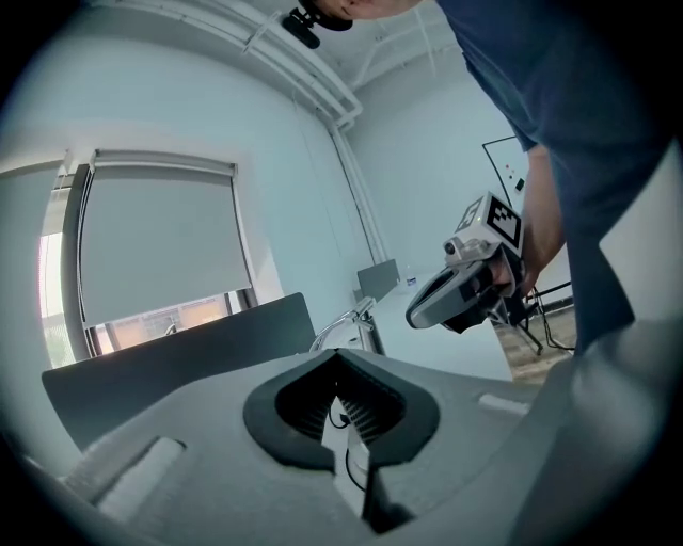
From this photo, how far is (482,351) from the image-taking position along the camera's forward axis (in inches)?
12.76

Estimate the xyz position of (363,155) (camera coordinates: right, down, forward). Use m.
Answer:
(0.265, -1.356, 1.625)

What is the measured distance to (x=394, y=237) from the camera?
162.9 centimetres

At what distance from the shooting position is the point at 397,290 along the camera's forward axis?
1238 mm

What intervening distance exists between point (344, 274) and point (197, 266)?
790 millimetres

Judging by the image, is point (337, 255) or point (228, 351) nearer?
point (228, 351)

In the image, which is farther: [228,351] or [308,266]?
[308,266]

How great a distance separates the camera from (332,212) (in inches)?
44.03

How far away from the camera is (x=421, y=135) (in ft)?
4.34

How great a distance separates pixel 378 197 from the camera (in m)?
1.64

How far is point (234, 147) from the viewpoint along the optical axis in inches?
24.45

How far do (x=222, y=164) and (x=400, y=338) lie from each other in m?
1.20

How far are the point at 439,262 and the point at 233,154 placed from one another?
6.079ft

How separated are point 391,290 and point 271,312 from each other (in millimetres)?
1056

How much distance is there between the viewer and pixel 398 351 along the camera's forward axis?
47.5 cm

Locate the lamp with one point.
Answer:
(358, 323)

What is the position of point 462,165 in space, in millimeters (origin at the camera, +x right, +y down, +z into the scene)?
(1228, -1066, 1216)

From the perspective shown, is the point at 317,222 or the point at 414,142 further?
the point at 414,142
